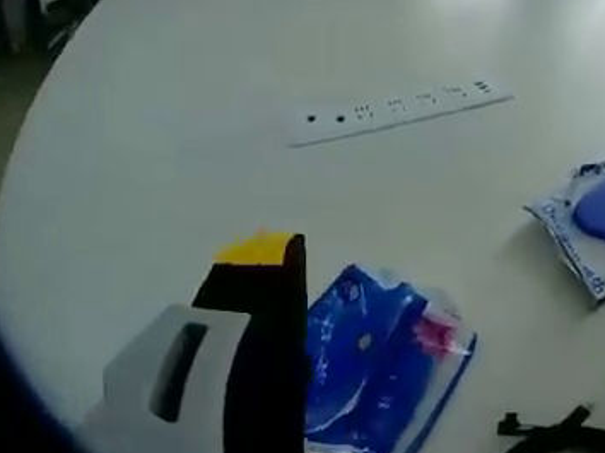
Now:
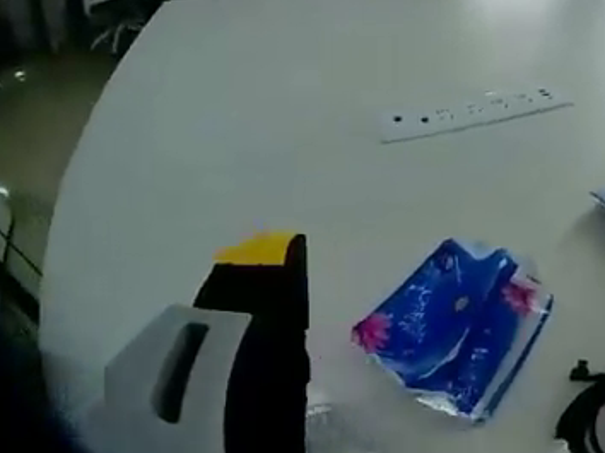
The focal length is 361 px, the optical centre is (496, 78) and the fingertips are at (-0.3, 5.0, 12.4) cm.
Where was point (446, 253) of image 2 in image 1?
[350, 281]
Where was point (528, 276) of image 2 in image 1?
[446, 310]
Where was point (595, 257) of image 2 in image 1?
[531, 283]
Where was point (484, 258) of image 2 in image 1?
[391, 289]
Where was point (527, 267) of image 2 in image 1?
[441, 302]
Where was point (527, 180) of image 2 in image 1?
[453, 188]
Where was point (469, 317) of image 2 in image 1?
[370, 361]
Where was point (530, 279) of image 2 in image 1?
[449, 314]
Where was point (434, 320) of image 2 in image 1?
[337, 359]
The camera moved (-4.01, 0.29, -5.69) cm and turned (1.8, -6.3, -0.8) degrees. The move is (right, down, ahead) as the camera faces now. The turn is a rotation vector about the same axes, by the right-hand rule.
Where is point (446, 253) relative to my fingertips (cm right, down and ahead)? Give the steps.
Match in image 1: (350, 281)
Lens distortion: too large to triangulate
Depth by eye ≈ 27.0 cm
Right of the camera ≈ -4.1 cm
Down from the camera ≈ 14.4 cm
From the fingertips = (right, down, depth) − fingertips = (-4.1, 14.4, 27.0) − (-0.3, 5.0, 12.4) = (-3.8, 9.4, 14.6) cm
Is that point where the fingertips would close? no
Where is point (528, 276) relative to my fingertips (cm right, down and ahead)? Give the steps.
Match in image 1: (446, 310)
Lens distortion: too large to triangulate
Depth by eye ≈ 26.9 cm
Right of the camera ≈ 2.7 cm
Down from the camera ≈ 16.5 cm
From the fingertips = (right, down, depth) − fingertips = (2.7, 16.5, 26.9) − (-0.3, 5.0, 12.4) = (3.0, 11.5, 14.5) cm
Is that point where the fingertips would close? no
